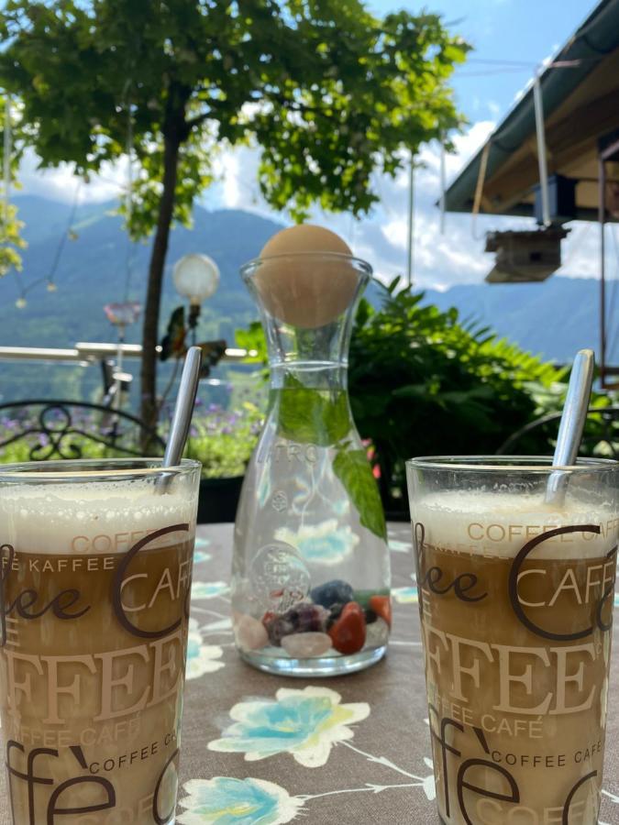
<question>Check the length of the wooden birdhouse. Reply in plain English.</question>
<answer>Looks like 0.34 m.</answer>
